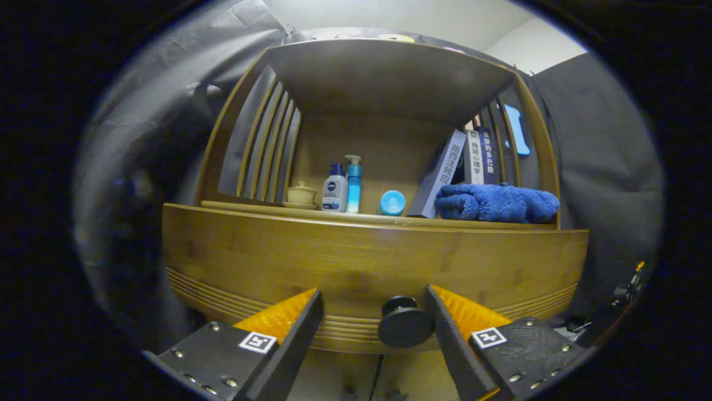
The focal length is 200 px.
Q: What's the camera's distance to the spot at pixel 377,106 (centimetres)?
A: 54.4 cm
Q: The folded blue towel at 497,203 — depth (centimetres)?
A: 20.3 cm
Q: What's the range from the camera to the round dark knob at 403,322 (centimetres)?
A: 11.3 cm
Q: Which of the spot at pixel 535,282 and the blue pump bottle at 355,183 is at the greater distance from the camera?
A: the blue pump bottle at 355,183
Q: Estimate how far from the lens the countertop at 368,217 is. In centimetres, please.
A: 20.0 cm
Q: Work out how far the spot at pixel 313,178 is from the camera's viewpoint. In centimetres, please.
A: 58.1 cm
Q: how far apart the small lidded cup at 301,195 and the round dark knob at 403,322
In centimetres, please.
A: 40.9 cm
